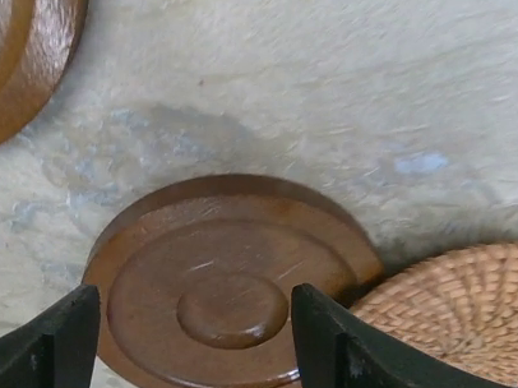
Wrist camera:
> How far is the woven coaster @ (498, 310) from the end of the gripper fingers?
11.1 centimetres.
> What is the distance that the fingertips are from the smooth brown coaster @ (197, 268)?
2.1 centimetres.
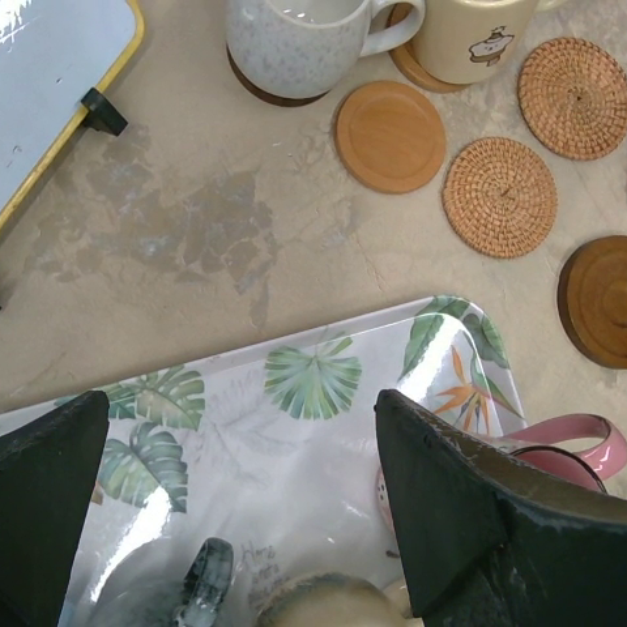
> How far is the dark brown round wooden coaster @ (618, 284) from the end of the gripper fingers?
39.7 centimetres.
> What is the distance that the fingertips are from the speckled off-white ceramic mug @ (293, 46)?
24.9 centimetres.
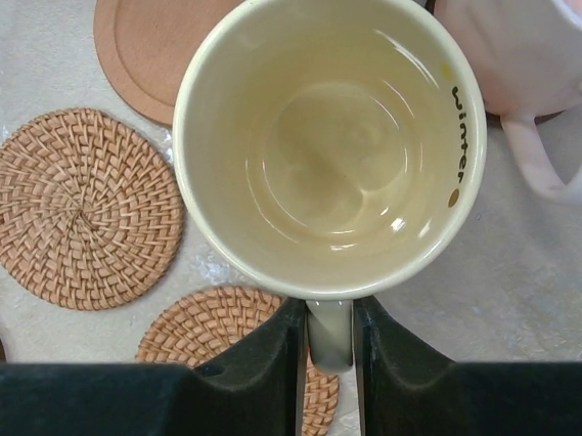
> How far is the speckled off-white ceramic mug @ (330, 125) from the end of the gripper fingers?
6.7 centimetres.
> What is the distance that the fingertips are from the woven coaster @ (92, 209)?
13.2 centimetres.
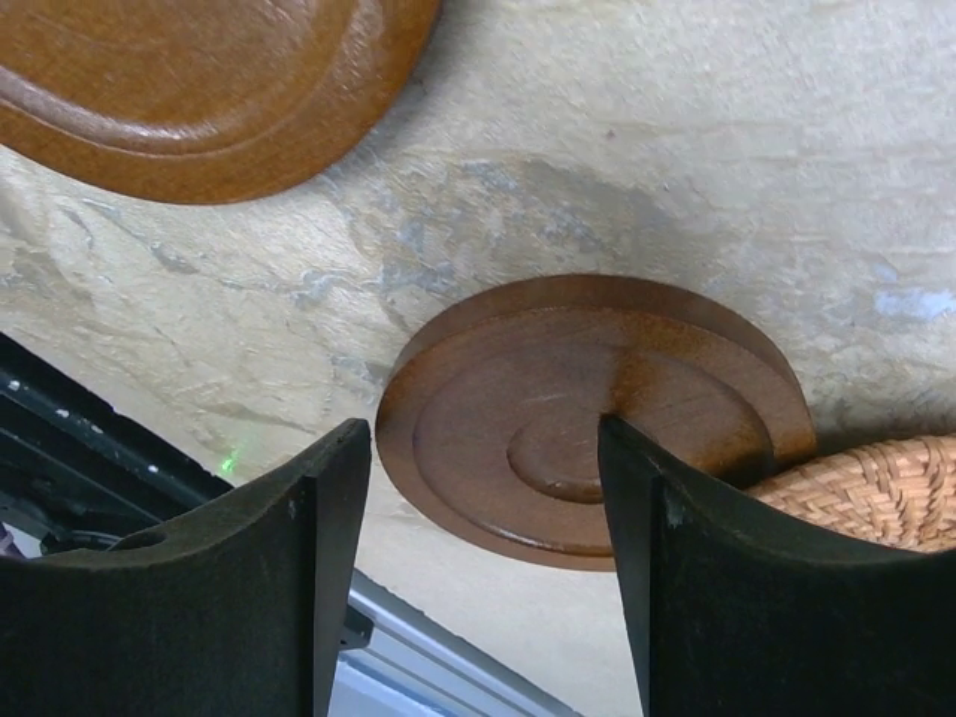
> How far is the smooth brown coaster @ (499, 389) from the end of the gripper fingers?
1.9 centimetres.
